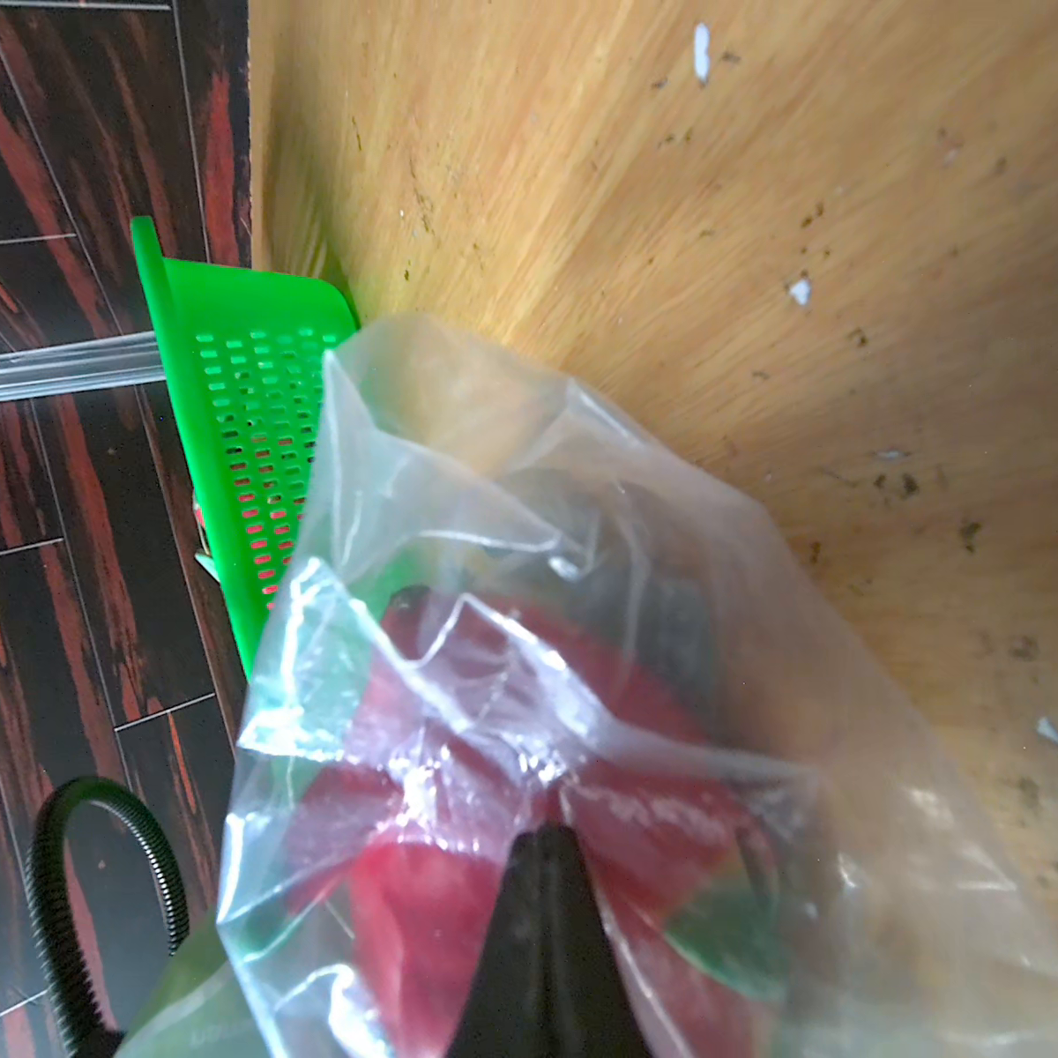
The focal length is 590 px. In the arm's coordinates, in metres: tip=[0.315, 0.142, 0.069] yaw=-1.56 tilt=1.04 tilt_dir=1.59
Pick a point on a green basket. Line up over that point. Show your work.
Green basket: pixel (248, 328)
Where the gripper would land: (581, 832)
Gap right in the image ~ -0.276 m
Gap up in the image ~ 0.037 m
Image right, in the arm's axes = (cos(yaw), sin(yaw)) = (cos(-1.56), sin(-1.56)) = (0.011, -1.000)
Image up, in the arm's axes = (-sin(yaw), cos(yaw)) = (1.000, 0.011)
Move = gap right * image right + gap up * image up = -0.276 * (0.011, -1.000) + 0.037 * (1.000, 0.011) = (0.034, 0.276) m
Goal = tip + move = (0.315, 0.142) + (0.034, 0.276) = (0.349, 0.418) m
Length of the move = sqrt(0.034**2 + 0.276**2) = 0.278 m
Lined up already (within 0.02 m)? 0.278 >= 0.02, so no
